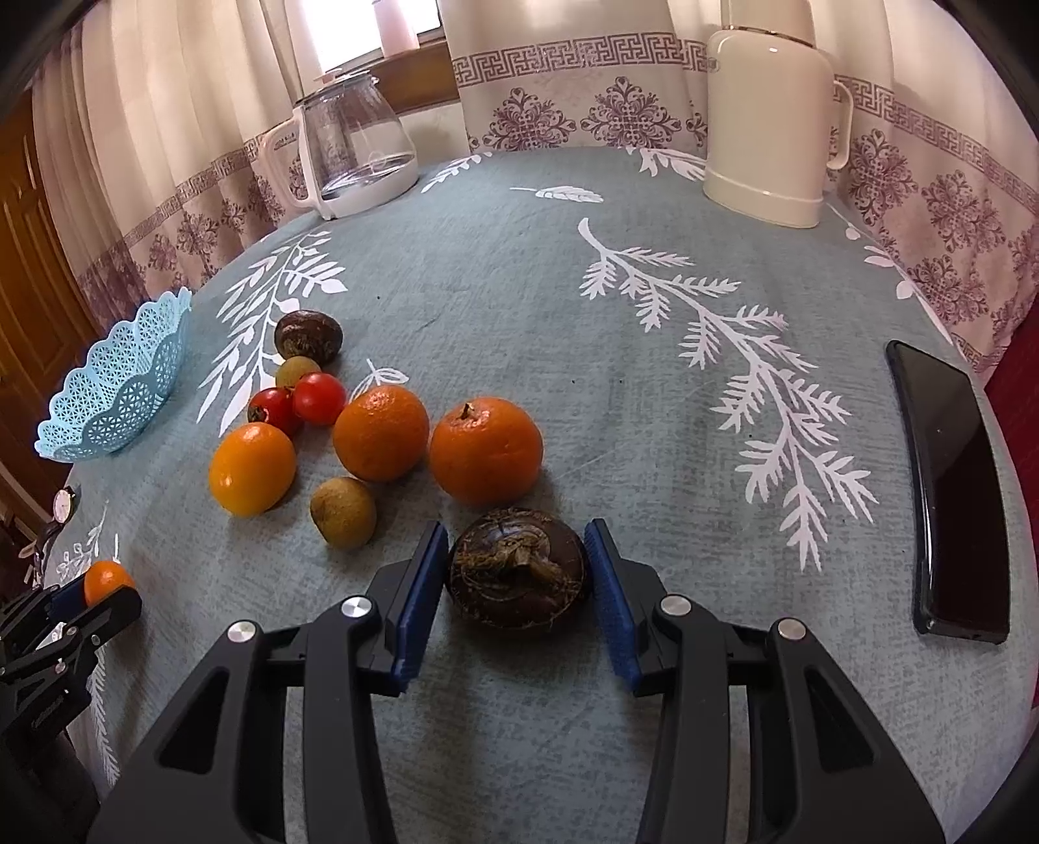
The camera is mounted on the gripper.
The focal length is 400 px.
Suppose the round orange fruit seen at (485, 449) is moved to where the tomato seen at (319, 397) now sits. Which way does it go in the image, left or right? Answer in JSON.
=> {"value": "left"}
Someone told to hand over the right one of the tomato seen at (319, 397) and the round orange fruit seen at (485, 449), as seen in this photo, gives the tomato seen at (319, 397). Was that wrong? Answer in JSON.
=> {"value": "yes"}
